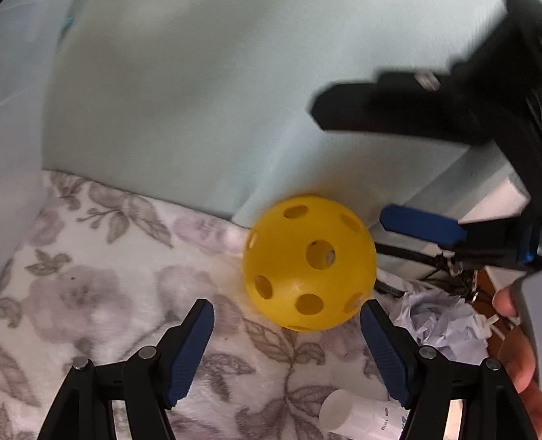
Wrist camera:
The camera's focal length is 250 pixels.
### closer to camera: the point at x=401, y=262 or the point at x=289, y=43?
The point at x=289, y=43

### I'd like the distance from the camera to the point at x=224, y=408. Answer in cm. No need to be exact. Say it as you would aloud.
Eleven centimetres

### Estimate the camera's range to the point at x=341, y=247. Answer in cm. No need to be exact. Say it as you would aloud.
Thirteen centimetres

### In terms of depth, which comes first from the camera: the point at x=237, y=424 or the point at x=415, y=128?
The point at x=415, y=128

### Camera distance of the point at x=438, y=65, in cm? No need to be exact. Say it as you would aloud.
Nine centimetres

